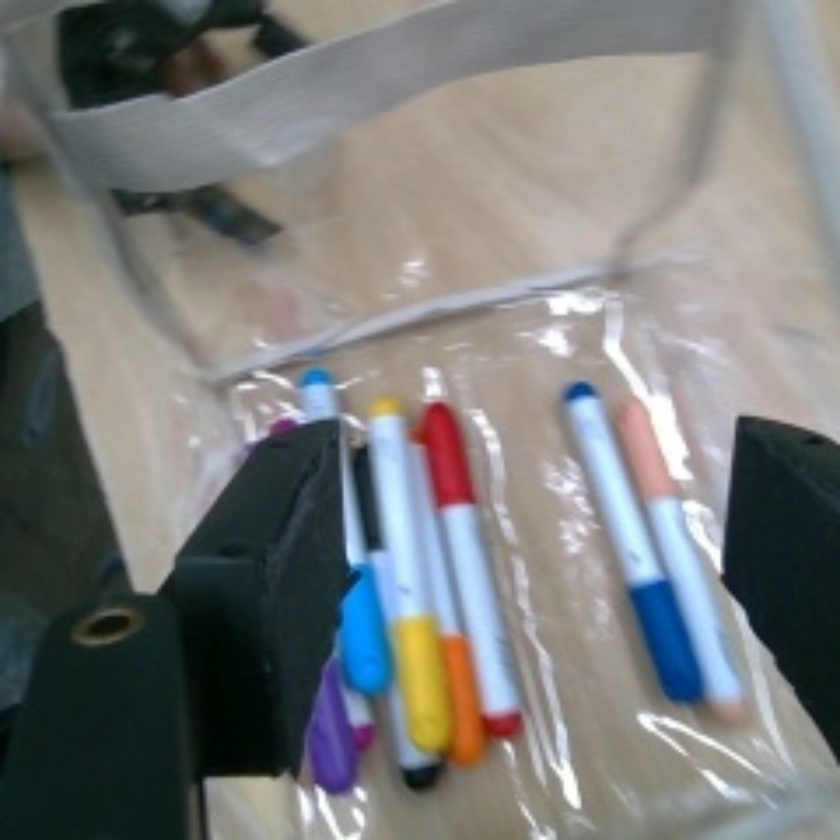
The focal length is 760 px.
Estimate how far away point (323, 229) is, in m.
0.371
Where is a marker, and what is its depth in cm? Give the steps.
Location: (649, 589)
Edges: (578, 382), (689, 703)
Apparent size = √((689 − 578)² + (703 − 382)²) = 340 px
Physical size ≈ 13.6 cm
Depth = focal length × physical size / apparent size = 760 × 13.6 / 340 = 30.4 cm
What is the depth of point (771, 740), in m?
0.292
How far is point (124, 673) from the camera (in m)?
0.062
